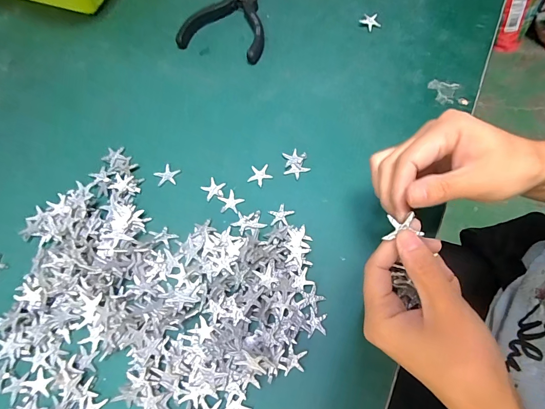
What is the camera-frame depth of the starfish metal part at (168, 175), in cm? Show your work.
Edges: (155, 172), (180, 172)
True size across the line of sight ≈ 2.5 cm
Apparent size = 180 - 155 = 25 px
Focal length ≈ 330 px
Distance from the camera = focal length * true size / apparent size = 330 * 2.5 / 25 = 33.0 cm
